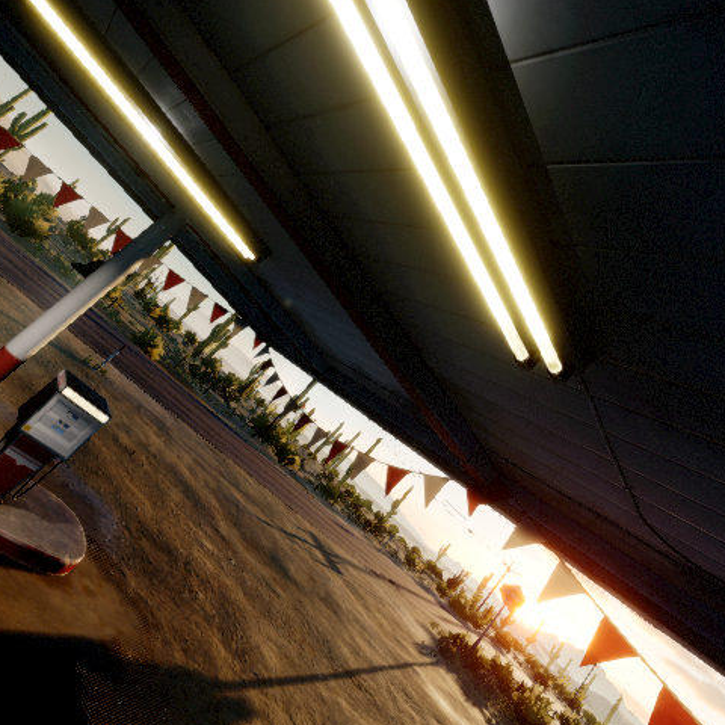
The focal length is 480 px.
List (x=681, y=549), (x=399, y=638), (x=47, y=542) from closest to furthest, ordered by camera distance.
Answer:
(x=681, y=549) < (x=47, y=542) < (x=399, y=638)

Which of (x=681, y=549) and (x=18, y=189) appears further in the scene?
(x=18, y=189)

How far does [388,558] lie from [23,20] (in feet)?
147

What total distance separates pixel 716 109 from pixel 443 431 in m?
3.66

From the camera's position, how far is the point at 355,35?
52.0 inches

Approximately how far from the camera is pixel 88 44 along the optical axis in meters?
3.59

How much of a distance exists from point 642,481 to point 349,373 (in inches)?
185

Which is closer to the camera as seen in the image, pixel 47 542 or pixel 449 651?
pixel 47 542

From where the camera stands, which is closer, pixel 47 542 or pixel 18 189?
pixel 47 542

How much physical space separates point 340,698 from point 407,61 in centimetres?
1152

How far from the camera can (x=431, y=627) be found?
28208 mm

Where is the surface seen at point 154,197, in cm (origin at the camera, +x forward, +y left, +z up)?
(782, 348, 279)

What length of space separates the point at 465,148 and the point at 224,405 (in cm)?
3696

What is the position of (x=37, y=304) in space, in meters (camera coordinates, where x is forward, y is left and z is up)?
(14.30, 9.82, 1.79)

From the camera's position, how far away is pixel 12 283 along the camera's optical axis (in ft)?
45.9

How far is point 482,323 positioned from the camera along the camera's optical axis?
2.69 meters

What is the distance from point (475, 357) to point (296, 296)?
308cm

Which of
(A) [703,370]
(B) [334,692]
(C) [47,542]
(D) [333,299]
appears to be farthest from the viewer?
(B) [334,692]

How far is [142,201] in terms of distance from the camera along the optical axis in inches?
303

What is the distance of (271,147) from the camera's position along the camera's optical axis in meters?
2.78

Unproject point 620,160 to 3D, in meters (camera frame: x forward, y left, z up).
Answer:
(1.29, -0.71, 0.56)

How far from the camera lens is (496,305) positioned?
198 cm

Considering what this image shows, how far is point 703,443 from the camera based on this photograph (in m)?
2.07
